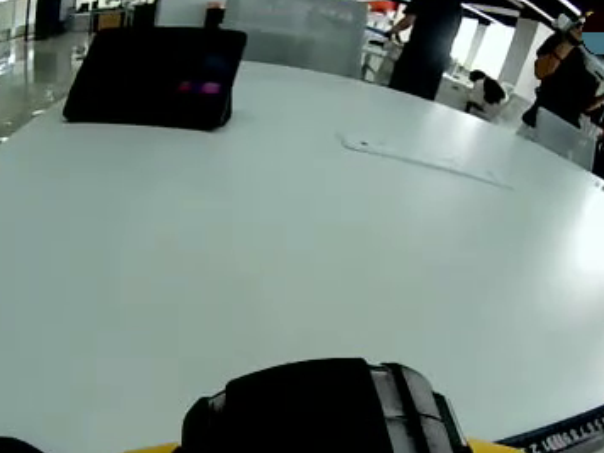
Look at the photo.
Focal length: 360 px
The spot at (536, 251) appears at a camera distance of 14.7 in.
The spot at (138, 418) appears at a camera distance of 5.5 in.
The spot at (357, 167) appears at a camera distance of 17.1 in.
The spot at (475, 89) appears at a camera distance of 114.7 in.
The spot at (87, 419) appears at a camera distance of 5.1 in.
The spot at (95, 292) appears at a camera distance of 7.7 in.
